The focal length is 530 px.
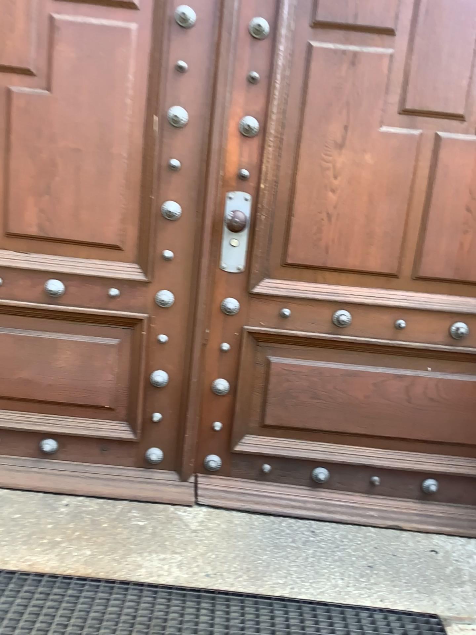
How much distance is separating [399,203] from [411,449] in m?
0.89

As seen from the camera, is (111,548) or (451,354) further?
(451,354)

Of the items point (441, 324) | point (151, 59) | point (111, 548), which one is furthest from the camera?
point (441, 324)

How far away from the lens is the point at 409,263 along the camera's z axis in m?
1.85

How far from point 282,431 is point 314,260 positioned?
642 mm

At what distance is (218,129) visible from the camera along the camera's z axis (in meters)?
1.78

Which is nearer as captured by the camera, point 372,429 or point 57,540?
point 57,540

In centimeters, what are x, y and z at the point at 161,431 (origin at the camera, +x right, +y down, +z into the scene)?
(-28, 45, 196)

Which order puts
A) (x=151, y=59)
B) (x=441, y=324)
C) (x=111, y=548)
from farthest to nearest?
(x=441, y=324) → (x=151, y=59) → (x=111, y=548)

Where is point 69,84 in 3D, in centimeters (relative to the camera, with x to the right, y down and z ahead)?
(-56, -76, 177)

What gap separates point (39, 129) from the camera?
1.79 metres

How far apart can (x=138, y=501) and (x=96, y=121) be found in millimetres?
1329

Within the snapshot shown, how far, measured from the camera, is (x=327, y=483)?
77.5 inches

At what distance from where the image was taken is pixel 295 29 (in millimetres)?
1726

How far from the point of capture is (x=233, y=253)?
1.85m

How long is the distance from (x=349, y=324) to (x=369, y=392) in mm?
261

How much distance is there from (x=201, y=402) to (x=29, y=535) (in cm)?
69

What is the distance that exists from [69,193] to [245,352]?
83 cm

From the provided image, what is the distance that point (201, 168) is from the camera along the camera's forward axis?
1804 mm

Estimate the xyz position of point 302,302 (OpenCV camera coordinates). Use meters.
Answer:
(0.23, -0.03, 1.88)

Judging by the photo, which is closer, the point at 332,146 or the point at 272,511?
the point at 332,146

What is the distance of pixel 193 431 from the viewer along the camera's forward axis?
1940 mm

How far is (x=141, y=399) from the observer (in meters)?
1.95
